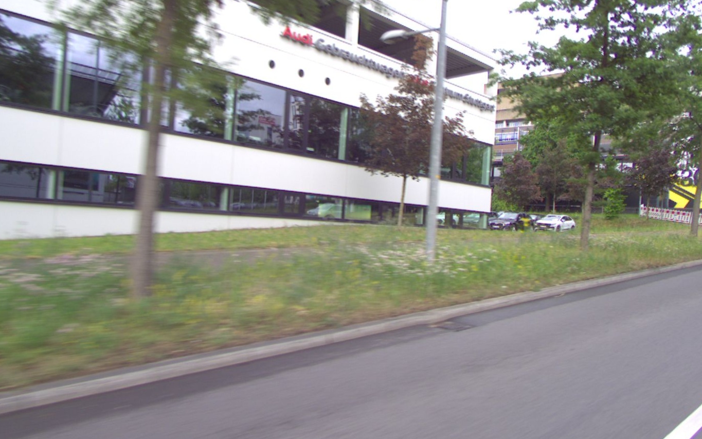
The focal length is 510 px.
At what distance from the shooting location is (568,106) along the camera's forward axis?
1460 cm

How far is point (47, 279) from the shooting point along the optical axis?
6.14 m

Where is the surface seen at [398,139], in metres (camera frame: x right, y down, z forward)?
(1.80, -2.96, 19.74)

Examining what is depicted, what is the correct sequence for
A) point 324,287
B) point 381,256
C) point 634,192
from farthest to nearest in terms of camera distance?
1. point 634,192
2. point 381,256
3. point 324,287

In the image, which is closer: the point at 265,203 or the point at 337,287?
the point at 337,287

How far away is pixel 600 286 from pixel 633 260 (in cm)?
373

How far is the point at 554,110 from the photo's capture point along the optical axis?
16.7 m

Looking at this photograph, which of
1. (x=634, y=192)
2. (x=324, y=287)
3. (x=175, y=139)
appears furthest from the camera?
(x=634, y=192)

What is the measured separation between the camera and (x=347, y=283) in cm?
803

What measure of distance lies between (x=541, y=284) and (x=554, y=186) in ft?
141

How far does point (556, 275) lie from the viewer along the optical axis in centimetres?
1088

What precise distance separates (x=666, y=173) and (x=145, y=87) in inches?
1904

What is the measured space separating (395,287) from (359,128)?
25556 mm

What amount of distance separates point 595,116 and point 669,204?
48.3m

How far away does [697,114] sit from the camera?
77.4 feet

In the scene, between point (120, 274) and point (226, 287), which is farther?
point (226, 287)

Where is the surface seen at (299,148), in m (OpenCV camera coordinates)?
(-2.59, -3.35, 25.09)

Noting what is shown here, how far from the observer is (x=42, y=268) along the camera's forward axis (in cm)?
617

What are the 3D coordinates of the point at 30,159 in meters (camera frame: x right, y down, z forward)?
(-9.24, -1.65, 14.05)

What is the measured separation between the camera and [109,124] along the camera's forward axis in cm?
1559

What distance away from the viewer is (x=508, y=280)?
9.86 metres

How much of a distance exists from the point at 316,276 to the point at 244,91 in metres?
3.01
